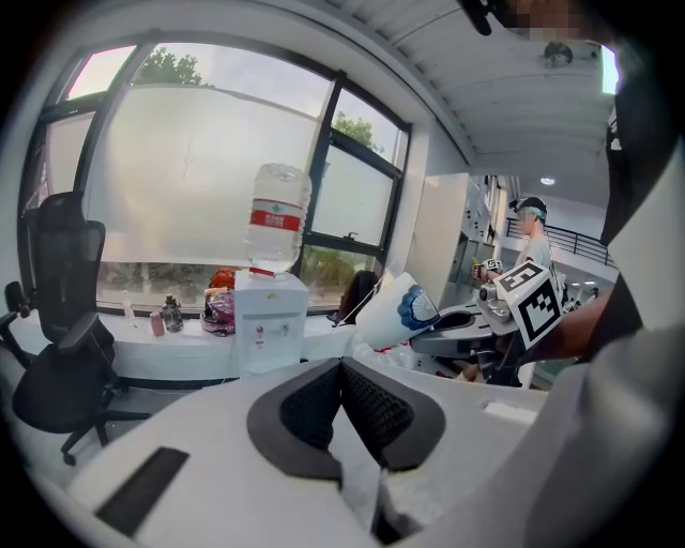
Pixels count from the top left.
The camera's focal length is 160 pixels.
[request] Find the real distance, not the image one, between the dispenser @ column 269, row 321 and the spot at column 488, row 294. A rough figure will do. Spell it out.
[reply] Seventy-two centimetres.
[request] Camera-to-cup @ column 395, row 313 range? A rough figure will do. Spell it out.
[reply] Eighteen centimetres.
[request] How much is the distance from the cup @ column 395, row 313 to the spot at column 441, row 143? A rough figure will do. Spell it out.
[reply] Two hundred nineteen centimetres.
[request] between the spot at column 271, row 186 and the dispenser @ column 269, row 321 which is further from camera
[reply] The dispenser @ column 269, row 321.
